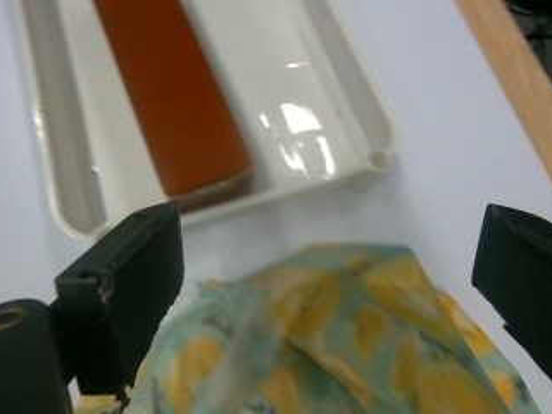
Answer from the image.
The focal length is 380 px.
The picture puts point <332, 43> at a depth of 27.6 centimeters.
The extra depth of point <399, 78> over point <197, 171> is 11.2 centimeters.
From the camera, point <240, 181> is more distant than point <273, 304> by 5.3 centimeters.
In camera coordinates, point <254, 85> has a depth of 27.8 centimeters.
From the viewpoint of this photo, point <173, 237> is 8.9 centimeters away.
